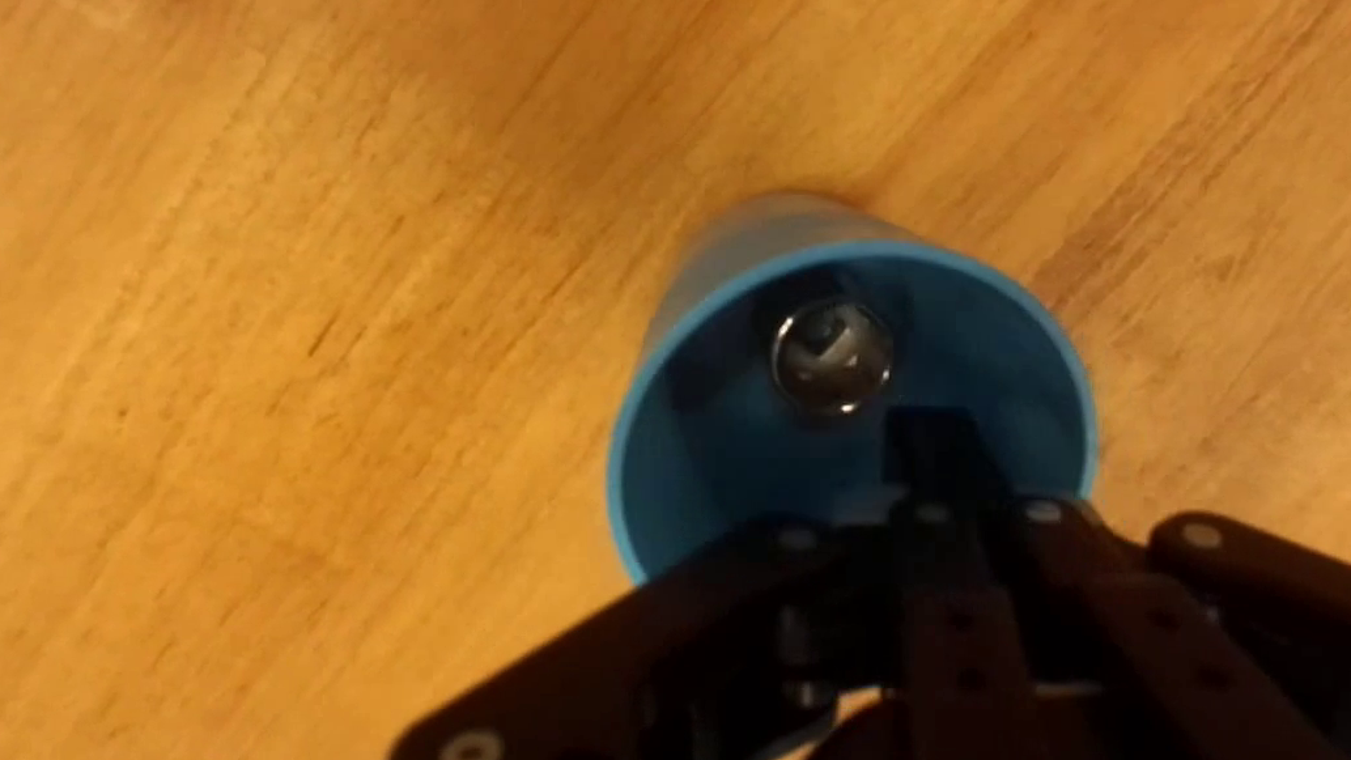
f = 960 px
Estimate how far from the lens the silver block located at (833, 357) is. 8.4 in, roughly.
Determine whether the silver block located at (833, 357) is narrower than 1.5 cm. No
